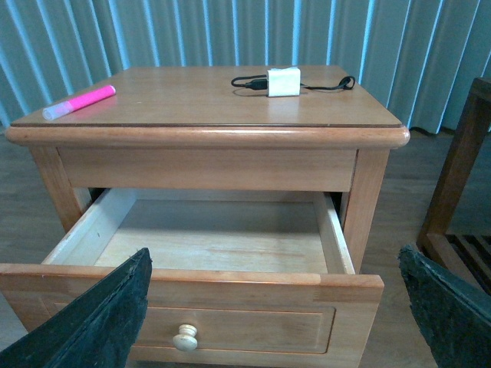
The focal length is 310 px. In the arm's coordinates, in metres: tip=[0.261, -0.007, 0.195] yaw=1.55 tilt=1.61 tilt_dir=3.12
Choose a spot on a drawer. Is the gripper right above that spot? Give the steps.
Drawer: at (192, 277)
Spot straight below the gripper: below the picture
Error right in the picture ≈ -0.063 m
Error up in the picture ≈ 0.132 m
Picture right, in the arm's axes = (cos(yaw), sin(yaw)) = (cos(1.55), sin(1.55)) = (0.021, 1.000)
Picture up, in the arm's axes = (-sin(yaw), cos(yaw)) = (-1.000, 0.021)
Move = error right × picture right + error up × picture up = -0.063 × (0.021, 1.000) + 0.132 × (-1.000, 0.021) = (-0.133, -0.060) m
Goal = tip + move = (0.261, -0.007) + (-0.133, -0.060) = (0.128, -0.067) m
Length of the move = √((-0.133)² + (-0.060)²) = 0.146 m
Lined up (within 0.02 m)? 0.146 ≥ 0.02, so no
